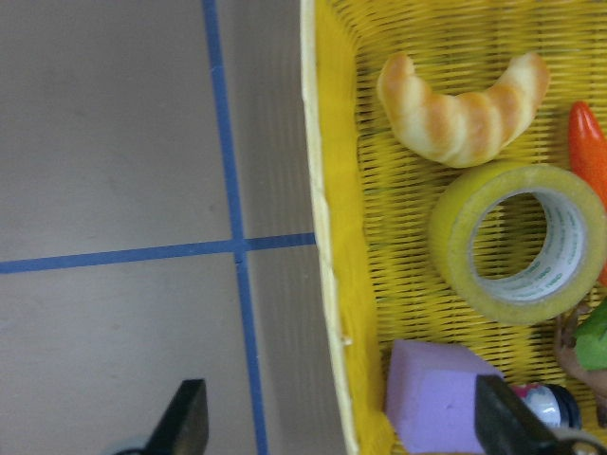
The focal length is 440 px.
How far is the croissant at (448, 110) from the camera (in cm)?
29.7
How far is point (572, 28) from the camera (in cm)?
31.7
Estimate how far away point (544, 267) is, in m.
0.33
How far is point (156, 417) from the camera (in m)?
0.39
